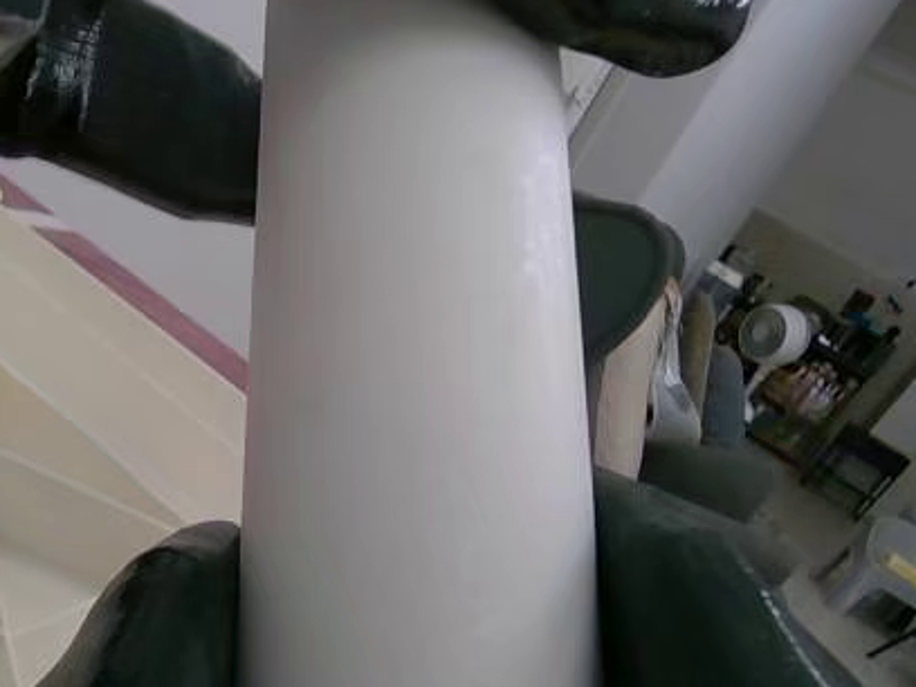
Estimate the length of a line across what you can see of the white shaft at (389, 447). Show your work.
Real size: about 3.1 cm
Edges: (248, 447), (587, 447)
Apparent size = 587 - 248 = 339 px
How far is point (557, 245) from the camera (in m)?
0.086
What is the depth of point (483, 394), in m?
0.079
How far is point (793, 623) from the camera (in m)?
0.065
